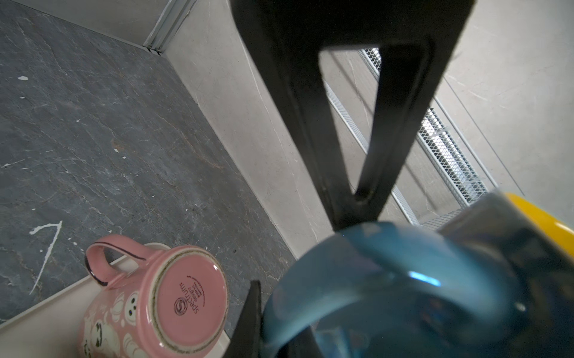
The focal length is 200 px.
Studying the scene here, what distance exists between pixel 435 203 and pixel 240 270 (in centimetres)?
44.3

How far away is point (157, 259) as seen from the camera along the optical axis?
166 mm

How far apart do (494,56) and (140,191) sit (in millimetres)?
659

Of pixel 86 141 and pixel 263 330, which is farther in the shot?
pixel 86 141

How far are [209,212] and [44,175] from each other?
0.220m

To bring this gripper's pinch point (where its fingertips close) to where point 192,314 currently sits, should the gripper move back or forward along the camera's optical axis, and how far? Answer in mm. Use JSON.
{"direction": "forward", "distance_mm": 70}

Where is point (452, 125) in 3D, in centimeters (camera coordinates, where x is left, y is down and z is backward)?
(-36.1, -10.3, -41.1)

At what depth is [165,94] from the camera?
0.476 m

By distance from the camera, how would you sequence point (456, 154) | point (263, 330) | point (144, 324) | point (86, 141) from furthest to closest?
point (456, 154) → point (86, 141) → point (144, 324) → point (263, 330)

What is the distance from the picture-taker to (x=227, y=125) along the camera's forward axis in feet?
1.899

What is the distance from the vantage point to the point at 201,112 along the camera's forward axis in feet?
1.814

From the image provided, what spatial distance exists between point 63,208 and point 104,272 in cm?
9.4

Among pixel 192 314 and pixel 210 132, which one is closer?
pixel 192 314

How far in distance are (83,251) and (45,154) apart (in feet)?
0.402

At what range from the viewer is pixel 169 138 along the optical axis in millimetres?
412

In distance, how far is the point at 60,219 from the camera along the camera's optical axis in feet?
0.732

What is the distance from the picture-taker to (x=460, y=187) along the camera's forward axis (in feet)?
1.327

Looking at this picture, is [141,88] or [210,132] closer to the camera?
[141,88]

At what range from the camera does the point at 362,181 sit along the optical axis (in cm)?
6.9

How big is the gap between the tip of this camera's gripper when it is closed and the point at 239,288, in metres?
0.302

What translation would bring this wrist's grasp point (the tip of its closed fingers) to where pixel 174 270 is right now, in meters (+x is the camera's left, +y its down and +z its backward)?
(0.085, 0.020, -0.072)

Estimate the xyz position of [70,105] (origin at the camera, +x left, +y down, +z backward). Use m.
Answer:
(0.300, -0.101, -0.293)

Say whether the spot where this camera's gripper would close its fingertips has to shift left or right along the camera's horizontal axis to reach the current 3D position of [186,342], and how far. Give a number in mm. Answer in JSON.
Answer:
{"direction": "left", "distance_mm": 68}

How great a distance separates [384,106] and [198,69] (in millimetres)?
637

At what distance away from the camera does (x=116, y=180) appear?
0.951ft

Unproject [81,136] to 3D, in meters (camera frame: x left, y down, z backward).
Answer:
(0.274, -0.056, -0.283)

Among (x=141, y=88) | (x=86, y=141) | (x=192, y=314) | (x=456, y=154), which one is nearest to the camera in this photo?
(x=192, y=314)
